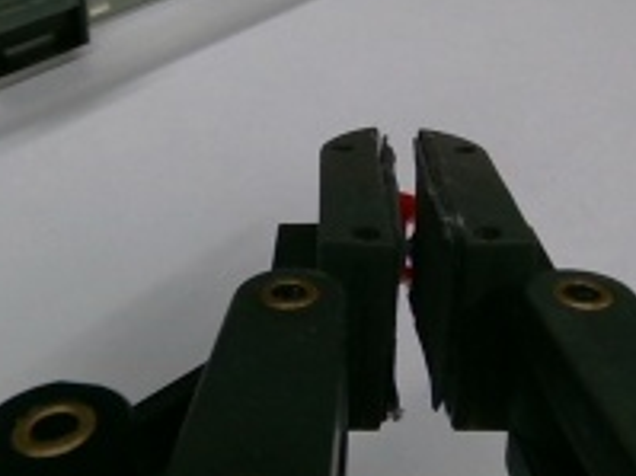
Let me know the depth of the spot at pixel (x=388, y=30). 20.2 centimeters or so.
Let me know the depth of the spot at pixel (x=573, y=381). 6.3 centimeters or so.
Let me know the depth of the spot at pixel (x=528, y=416). 7.7 centimeters or so.
